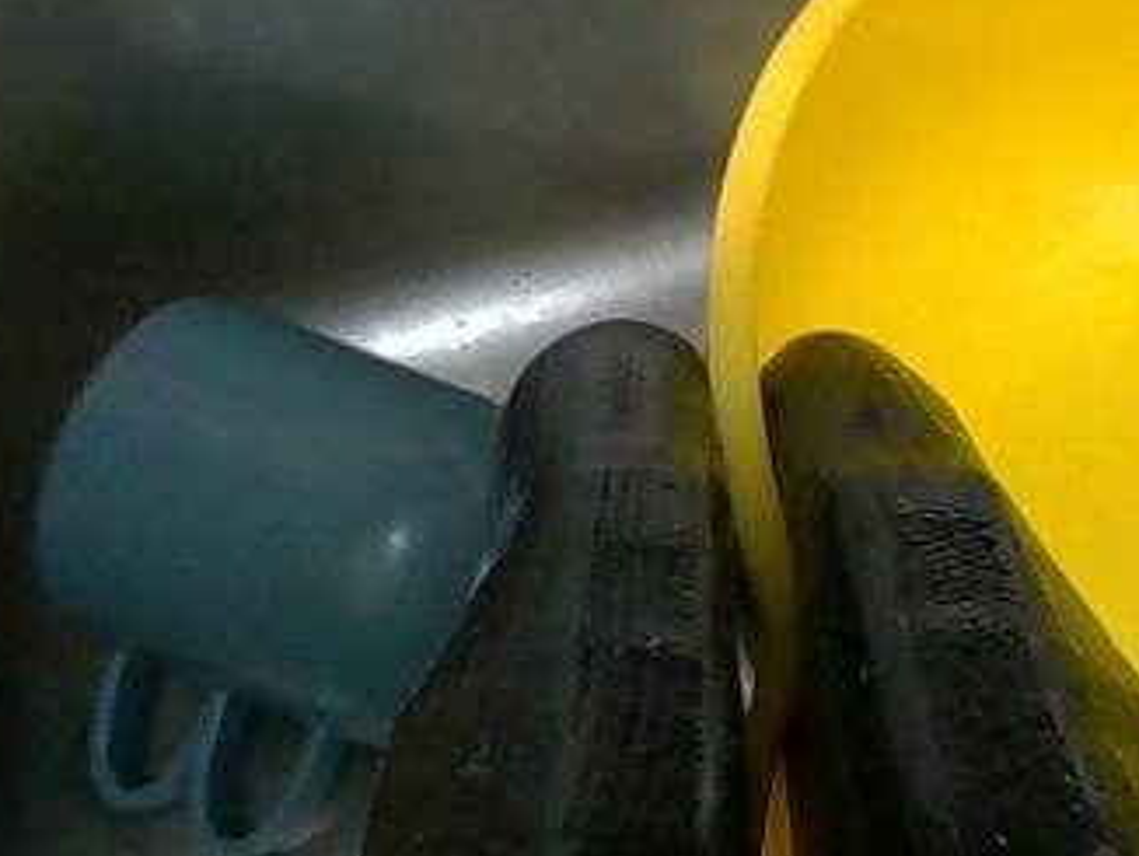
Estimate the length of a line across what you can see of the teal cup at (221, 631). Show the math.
Actual size ≈ 10.6 cm
Opposite edges: (147, 808), (342, 344)
Size in pixels = sqrt((342 - 147)^2 + (808 - 344)^2) = 503 px
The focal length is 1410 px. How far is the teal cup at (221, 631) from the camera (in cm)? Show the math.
Distance = focal length * actual size / size in pixels = 1410 * 10.6 / 503 = 29.7 cm
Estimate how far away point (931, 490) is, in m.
0.073
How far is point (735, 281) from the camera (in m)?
0.095
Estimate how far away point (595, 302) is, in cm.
38.3
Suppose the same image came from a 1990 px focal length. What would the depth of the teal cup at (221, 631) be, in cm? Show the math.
Distance = focal length * actual size / size in pixels = 1990 * 10.6 / 503 = 41.9 cm
